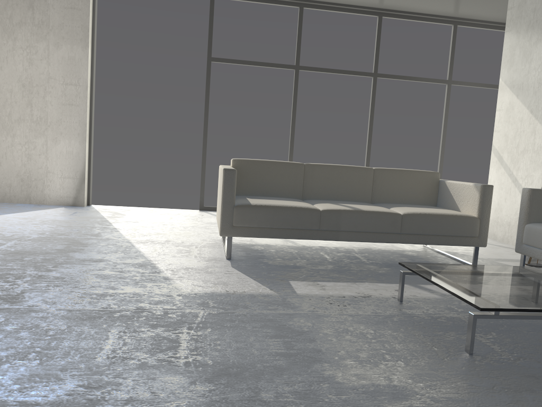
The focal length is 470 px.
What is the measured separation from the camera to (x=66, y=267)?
2605mm

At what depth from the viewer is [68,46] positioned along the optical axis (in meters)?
4.98

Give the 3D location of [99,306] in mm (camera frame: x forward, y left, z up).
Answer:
(2014, 735, -439)

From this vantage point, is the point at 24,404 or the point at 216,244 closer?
the point at 24,404

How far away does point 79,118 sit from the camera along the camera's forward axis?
5.07 meters

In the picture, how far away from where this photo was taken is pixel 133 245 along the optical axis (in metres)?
3.32

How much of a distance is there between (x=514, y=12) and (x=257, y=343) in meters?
4.48

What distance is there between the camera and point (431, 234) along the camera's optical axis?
10.6 ft

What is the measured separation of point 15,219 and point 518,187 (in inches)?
180

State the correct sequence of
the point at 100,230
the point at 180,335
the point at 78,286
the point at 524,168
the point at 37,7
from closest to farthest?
the point at 180,335, the point at 78,286, the point at 100,230, the point at 524,168, the point at 37,7

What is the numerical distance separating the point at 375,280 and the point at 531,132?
2578 mm

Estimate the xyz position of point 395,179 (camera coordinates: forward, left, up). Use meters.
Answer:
(3.77, -1.00, 0.19)

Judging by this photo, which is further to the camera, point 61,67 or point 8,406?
point 61,67

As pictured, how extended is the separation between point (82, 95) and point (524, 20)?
178 inches

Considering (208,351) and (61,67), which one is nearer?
(208,351)

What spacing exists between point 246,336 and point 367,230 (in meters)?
1.59

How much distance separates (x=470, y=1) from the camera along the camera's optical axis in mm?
5102

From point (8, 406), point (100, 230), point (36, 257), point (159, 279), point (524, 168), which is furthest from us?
point (524, 168)

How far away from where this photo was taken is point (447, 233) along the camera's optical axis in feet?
10.6

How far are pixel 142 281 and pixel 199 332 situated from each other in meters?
0.75

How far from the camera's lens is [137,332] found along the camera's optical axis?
175 centimetres

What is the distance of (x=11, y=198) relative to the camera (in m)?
5.07

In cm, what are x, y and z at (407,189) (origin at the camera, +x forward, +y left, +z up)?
(380, -111, 11)
